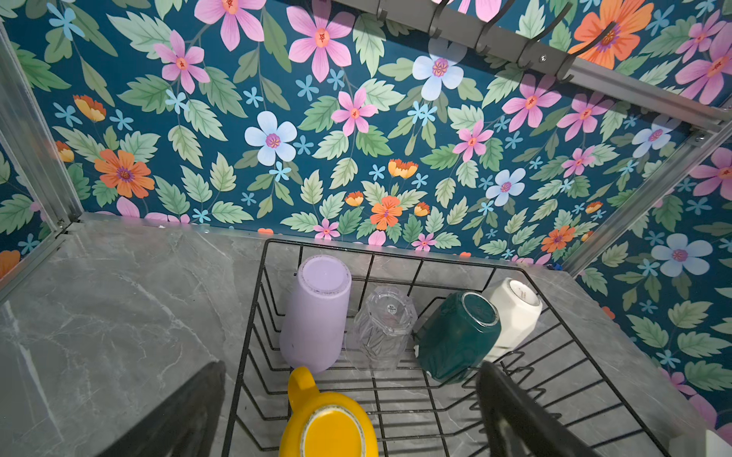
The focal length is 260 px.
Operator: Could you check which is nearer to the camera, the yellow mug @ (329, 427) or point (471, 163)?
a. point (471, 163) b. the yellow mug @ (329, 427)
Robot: b. the yellow mug @ (329, 427)
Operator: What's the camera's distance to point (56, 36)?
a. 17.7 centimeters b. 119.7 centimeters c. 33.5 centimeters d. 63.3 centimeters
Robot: c. 33.5 centimeters
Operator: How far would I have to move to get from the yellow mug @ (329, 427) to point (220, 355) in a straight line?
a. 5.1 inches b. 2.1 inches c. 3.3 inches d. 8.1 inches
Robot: d. 8.1 inches
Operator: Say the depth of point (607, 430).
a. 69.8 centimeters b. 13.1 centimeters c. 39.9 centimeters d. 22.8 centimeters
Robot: c. 39.9 centimeters
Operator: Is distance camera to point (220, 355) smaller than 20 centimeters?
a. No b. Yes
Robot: a. No
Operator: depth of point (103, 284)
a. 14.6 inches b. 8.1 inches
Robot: a. 14.6 inches
